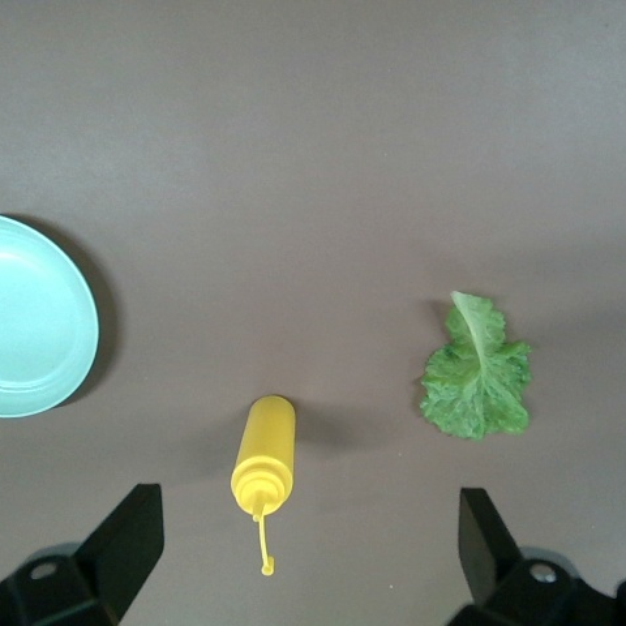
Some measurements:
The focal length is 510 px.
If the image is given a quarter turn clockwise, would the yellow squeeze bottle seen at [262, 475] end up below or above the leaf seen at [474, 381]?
Above.
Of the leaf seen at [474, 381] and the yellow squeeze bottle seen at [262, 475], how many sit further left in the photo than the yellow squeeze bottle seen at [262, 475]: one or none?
None.
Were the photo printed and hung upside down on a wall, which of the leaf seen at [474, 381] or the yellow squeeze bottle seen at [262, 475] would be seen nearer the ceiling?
The yellow squeeze bottle.
